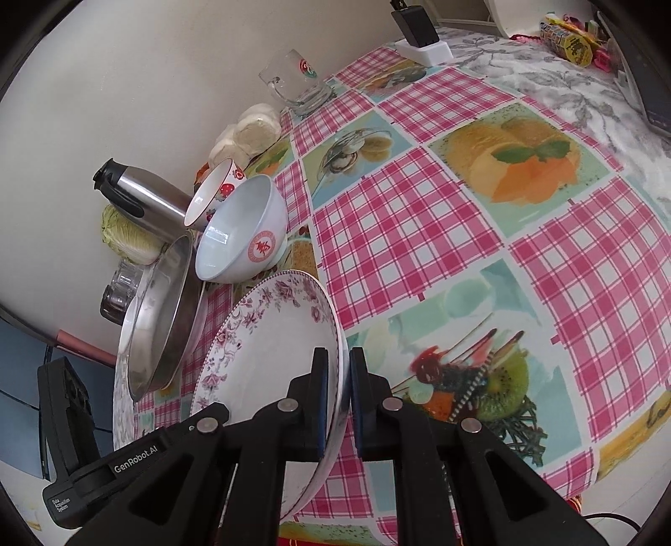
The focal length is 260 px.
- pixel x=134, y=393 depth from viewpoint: 23 cm
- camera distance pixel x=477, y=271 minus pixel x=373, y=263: -4 cm
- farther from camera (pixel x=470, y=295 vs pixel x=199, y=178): Pixel x=199, y=178
